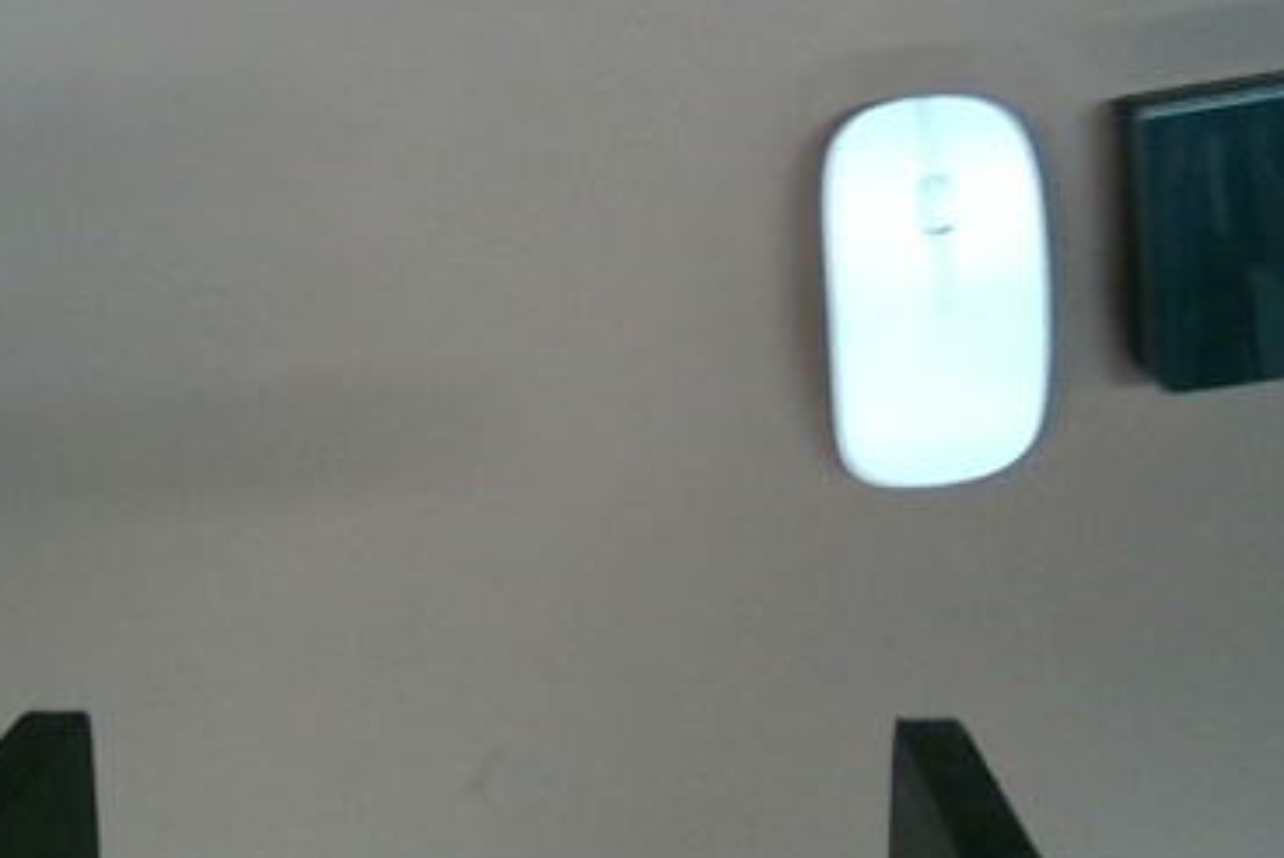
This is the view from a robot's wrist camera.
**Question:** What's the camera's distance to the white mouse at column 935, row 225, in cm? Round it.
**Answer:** Around 36 centimeters.

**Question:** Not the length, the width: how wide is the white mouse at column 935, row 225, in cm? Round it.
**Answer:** 6 centimeters

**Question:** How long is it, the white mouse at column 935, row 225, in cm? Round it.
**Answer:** It's 11 centimeters long.

